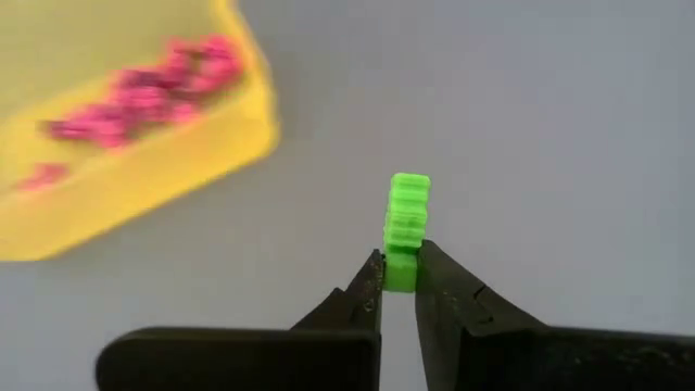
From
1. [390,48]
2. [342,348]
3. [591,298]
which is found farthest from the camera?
[390,48]

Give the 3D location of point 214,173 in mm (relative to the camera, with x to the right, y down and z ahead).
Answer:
(-81, -15, 208)

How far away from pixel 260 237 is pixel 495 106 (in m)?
0.166

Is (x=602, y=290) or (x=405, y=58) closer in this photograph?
(x=602, y=290)

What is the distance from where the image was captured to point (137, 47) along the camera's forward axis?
0.783 feet

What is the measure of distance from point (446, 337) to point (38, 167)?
26.4cm

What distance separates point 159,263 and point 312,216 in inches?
3.57

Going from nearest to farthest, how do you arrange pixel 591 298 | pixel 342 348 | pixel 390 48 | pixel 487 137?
1. pixel 342 348
2. pixel 591 298
3. pixel 487 137
4. pixel 390 48

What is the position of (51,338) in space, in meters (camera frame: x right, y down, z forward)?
(-0.161, 0.075, 0.188)

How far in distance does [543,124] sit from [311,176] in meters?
0.148

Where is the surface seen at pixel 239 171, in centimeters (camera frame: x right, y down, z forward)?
(-6.8, -1.7, 21.4)

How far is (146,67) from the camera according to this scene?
22.7 cm

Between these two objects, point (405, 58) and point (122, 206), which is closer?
point (122, 206)

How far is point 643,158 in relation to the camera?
20.9 cm

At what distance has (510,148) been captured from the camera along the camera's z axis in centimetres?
21.4

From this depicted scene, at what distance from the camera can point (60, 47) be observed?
0.218 meters

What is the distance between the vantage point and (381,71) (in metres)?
0.233

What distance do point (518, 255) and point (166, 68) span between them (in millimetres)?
246

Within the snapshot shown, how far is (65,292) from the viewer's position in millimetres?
195

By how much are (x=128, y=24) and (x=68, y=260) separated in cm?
15.2

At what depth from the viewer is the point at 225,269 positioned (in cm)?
19.6

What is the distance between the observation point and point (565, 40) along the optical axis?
0.236 meters

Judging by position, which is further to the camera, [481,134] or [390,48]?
[390,48]
